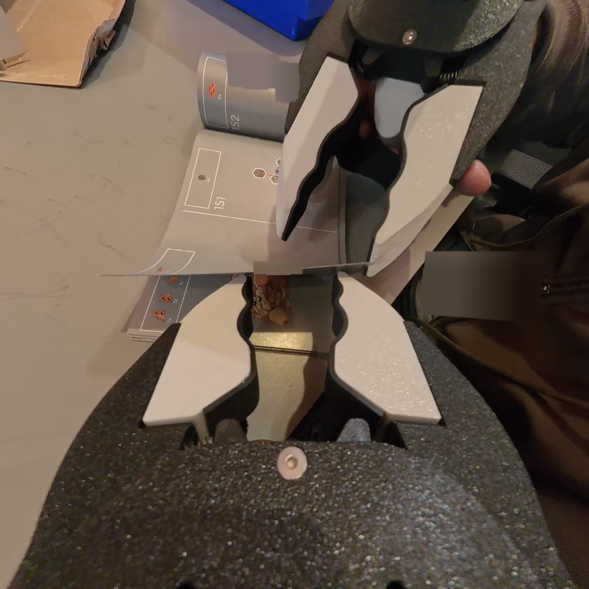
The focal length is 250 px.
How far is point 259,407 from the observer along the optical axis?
133mm

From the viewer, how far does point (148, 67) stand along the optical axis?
25.6 centimetres

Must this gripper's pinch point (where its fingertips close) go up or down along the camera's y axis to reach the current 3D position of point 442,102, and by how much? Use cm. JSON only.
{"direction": "up", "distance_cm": 7.6}

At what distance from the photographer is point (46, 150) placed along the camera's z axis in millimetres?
188

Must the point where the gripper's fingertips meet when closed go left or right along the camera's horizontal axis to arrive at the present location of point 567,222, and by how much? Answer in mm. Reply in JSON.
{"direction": "right", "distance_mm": 239}

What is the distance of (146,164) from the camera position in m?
0.198

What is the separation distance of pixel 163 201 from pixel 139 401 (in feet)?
0.538

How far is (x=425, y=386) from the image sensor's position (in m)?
0.069

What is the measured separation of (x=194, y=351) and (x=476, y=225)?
0.462 meters

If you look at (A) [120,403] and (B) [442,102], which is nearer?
(A) [120,403]

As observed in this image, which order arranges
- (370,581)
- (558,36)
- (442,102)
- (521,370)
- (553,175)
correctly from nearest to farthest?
(370,581), (442,102), (558,36), (521,370), (553,175)

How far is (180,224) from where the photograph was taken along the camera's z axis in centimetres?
17.5

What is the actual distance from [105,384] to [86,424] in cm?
8.2

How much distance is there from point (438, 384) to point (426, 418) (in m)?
0.012

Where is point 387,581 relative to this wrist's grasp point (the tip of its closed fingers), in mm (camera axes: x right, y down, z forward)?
(15, 52, -107)

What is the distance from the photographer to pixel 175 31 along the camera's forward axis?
29.7cm

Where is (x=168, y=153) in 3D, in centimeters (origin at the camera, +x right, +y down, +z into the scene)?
(-10.5, -11.7, 20.6)

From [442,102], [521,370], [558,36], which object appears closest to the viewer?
[442,102]

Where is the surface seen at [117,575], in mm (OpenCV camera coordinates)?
(-27, 42, 37)

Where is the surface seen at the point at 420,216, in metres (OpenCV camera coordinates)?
(0.060, -0.037, 0.117)

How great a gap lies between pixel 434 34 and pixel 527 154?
51.6cm

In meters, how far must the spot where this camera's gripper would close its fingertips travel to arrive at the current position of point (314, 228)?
0.064

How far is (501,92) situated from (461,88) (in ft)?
0.050

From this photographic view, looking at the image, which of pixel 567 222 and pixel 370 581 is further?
pixel 567 222

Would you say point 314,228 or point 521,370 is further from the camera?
point 521,370

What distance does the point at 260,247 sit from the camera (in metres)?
0.176

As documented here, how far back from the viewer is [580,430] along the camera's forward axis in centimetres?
16.3
